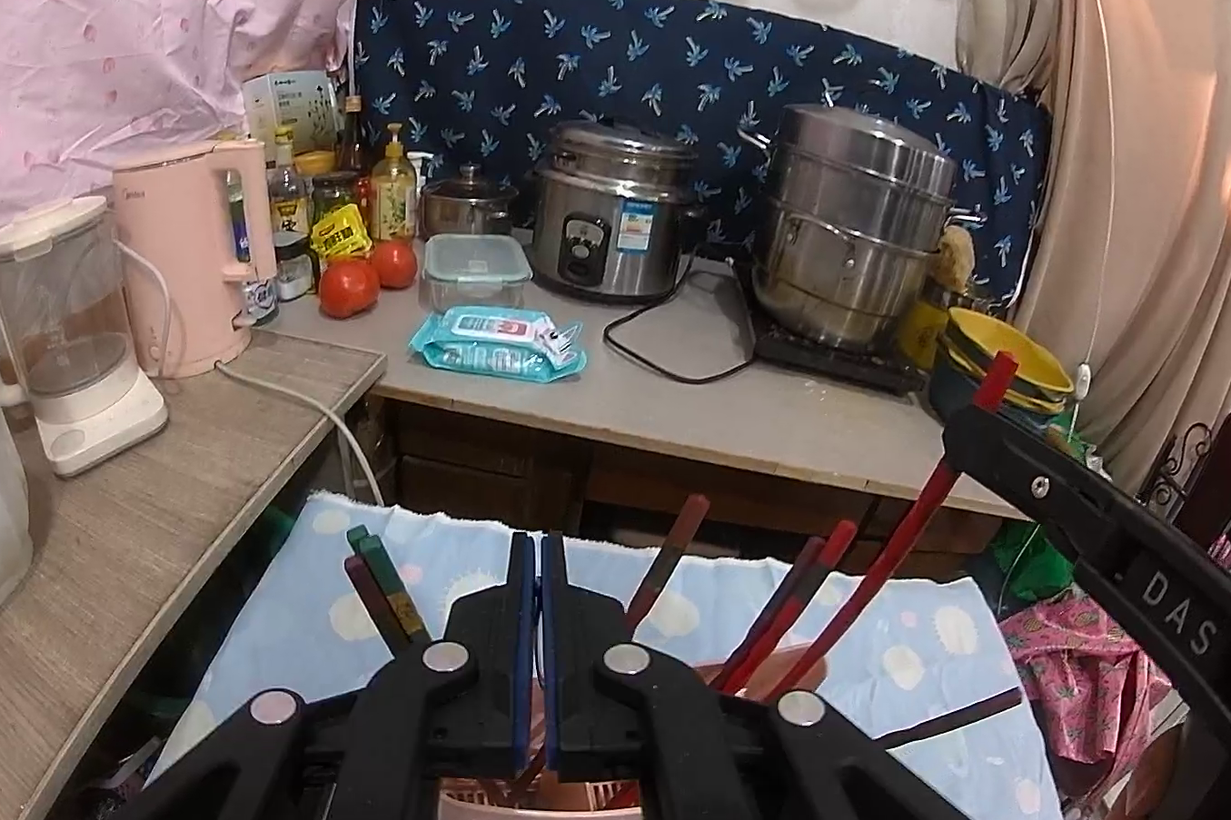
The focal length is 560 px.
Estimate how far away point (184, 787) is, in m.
0.05
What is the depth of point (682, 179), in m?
0.78
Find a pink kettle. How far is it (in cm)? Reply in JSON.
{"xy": [193, 258], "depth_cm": 48.7}
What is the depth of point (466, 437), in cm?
76.8
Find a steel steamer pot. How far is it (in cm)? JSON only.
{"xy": [856, 222], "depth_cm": 61.3}
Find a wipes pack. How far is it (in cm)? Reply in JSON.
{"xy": [501, 349], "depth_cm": 63.6}
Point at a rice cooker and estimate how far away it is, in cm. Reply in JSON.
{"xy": [610, 222], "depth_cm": 76.5}
